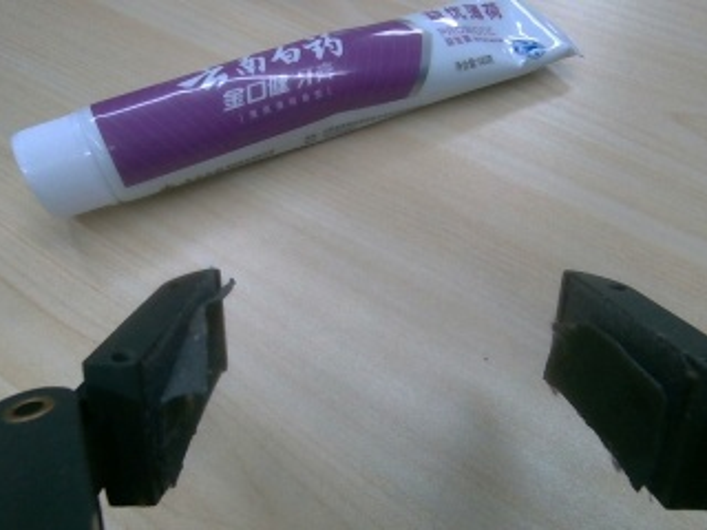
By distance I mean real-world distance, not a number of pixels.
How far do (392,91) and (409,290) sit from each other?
0.068 metres

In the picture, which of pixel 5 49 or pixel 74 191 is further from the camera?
pixel 5 49

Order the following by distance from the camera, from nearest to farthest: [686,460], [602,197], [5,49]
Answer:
[686,460] → [602,197] → [5,49]

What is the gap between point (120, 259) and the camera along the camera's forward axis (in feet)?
0.492

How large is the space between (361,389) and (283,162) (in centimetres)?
8.5

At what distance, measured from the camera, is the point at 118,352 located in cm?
6.5

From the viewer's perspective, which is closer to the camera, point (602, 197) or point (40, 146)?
point (40, 146)

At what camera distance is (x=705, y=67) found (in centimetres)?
20.0

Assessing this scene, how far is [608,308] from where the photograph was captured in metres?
0.081

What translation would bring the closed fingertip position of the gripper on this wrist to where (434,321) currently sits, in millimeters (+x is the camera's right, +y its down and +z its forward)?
(17, 10, 30)

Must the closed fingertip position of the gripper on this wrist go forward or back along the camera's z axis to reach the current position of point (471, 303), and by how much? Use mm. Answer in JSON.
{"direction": "forward", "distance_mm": 33}

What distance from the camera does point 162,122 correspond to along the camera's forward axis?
13.8cm

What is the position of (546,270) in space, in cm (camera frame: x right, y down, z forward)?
(6.0, 0.2, 15.2)

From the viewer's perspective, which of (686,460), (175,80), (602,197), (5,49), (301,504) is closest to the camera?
(686,460)

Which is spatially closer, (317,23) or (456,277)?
(456,277)

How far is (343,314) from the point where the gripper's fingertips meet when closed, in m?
0.033

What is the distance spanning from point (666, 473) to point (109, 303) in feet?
0.459

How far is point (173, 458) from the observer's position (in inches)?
2.81

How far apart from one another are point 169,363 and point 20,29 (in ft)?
0.712

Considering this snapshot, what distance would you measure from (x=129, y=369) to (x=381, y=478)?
0.080 meters

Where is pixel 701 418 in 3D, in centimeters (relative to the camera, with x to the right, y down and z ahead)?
(4.7, 2.1, 6.5)

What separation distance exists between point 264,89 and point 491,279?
0.300 feet

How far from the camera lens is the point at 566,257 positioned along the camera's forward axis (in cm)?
15.4

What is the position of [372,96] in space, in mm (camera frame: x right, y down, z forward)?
(6, -57, 161)

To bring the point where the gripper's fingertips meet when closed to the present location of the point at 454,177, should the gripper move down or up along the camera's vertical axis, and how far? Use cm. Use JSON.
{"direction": "up", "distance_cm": 3.7}

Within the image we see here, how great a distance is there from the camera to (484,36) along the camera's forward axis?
0.175m

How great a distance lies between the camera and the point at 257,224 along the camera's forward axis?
0.158 meters
